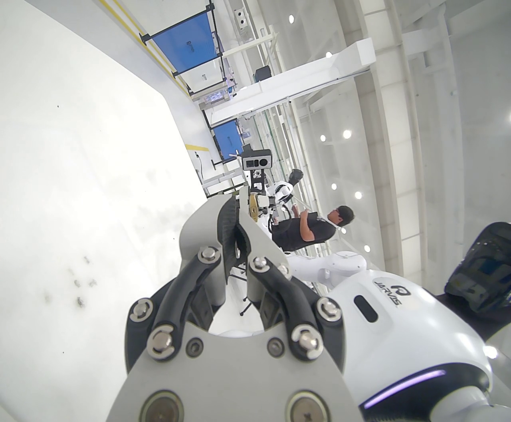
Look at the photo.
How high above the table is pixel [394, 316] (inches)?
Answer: 14.6
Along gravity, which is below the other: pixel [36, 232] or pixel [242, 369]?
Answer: pixel [36, 232]
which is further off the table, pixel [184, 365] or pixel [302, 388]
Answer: pixel [302, 388]
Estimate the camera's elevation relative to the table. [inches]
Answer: 8.0
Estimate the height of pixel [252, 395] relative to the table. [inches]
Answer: 7.3
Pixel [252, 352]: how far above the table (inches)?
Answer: 7.4
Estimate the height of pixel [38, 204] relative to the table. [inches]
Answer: 0.0
